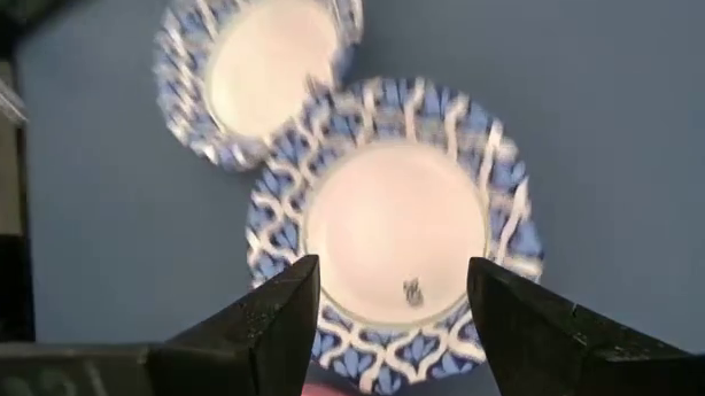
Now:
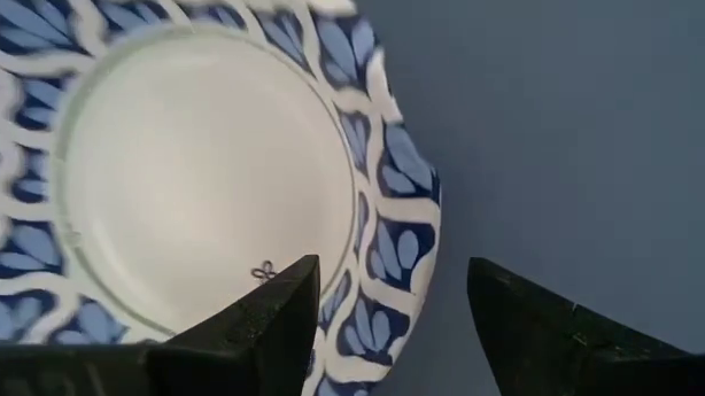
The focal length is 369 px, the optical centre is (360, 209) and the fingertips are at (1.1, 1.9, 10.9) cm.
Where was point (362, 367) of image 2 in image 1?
[472, 351]
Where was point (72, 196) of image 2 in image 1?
[311, 217]
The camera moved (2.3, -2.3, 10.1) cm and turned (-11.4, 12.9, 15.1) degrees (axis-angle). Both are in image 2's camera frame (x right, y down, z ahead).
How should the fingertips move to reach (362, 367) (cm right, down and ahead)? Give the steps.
In image 1: (472, 351)
Lens distortion: small
Without the rotation = (472, 351) rotated by (11.4, -12.9, -15.1) degrees = (404, 248)
Parallax in y = 248 - 367 = -119 px
Pixels from centre = 248 - 209 = 39 px
Depth = (focal length × move down - pixels from centre × move ahead) / parallax = (369 × (-2.3) - 39 × 10.1) / (-119) = (-848.7 - 393.9) / (-119) = -1242.6 / (-119) = 10.4 cm
Right of the camera = (x - centre x) × depth / focal length = (362 - 360) × 10.4 / 369 = 0.1 cm
Down from the camera = (y - centre y) × depth / focal length = (367 - 209) × 10.4 / 369 = 4.5 cm
Offset = (right, down, depth) - fingertips = (0.1, 4.5, 10.4) - (1.1, 1.9, 10.9) = (-1.0, 2.6, -0.5) cm
Between the fingers? no
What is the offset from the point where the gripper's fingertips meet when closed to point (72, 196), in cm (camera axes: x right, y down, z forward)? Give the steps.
In image 1: (311, 217)
Lens distortion: small
Without the rotation = (311, 217) rotated by (11.4, -12.9, -15.1) degrees = (216, 167)
Parallax in x = 216 - 72 = 144 px
Pixels from centre = 216 - 360 = -144 px
Depth = (focal length × move right - pixels from centre × move ahead) / parallax = (369 × 2.3 - (-144) × 10.1) / 144 = (848.7 - (-1454.4)) / 144 = 2303.1 / 144 = 16.0 cm
Right of the camera ≈ -12.7 cm
Down from the camera ≈ -0.5 cm
Offset = (right, down, depth) - fingertips = (-12.7, -0.5, 16.0) - (1.1, 1.9, 10.9) = (-13.8, -2.4, 5.1) cm
Between the fingers? no
